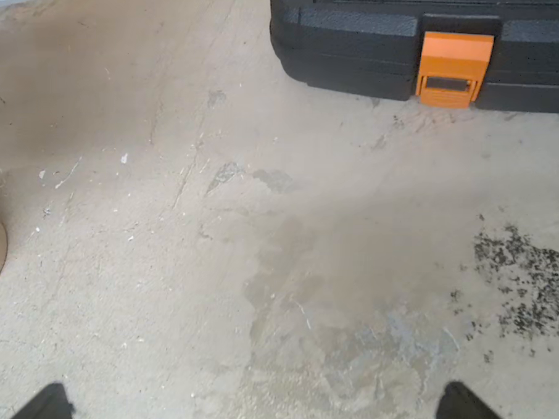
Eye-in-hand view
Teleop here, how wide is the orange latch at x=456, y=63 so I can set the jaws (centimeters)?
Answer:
3.6 cm
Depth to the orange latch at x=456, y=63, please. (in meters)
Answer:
0.246 m
